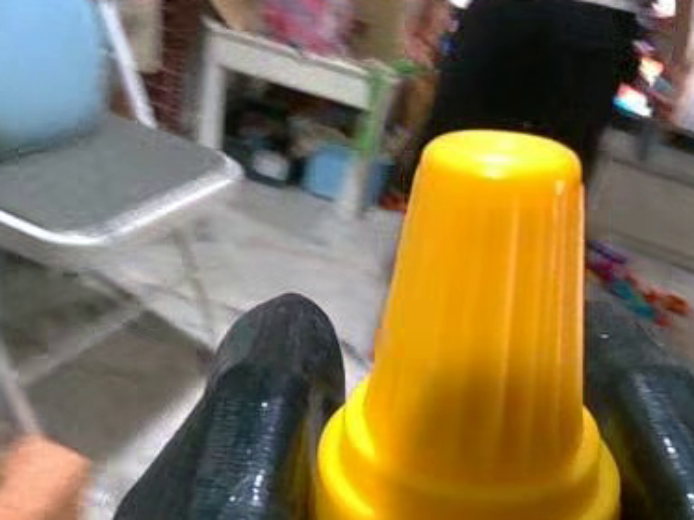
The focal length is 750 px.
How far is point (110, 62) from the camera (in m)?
1.144
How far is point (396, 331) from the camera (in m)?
0.065
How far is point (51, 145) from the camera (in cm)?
100.6
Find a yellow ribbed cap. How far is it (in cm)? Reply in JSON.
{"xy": [474, 357], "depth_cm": 6.0}
